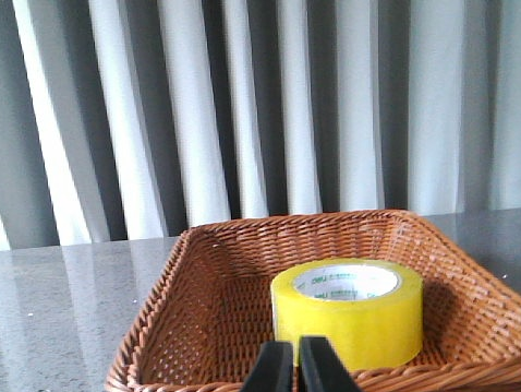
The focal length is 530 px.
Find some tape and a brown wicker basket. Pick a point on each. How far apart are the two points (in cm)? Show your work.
Tape: pixel (360, 303), depth ≈ 35.0 cm
Brown wicker basket: pixel (188, 352), depth ≈ 37.2 cm
Gap across the image ≈ 12.3 cm
Depth gap = 37.2 − 35.0 = 2.2 cm
Straight-line distance = √(gap across the image² + depth gap²) = √(12.3² + 2.2²) = 12.5 cm
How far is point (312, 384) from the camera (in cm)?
9.1
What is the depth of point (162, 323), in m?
0.361
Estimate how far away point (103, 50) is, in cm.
72.2
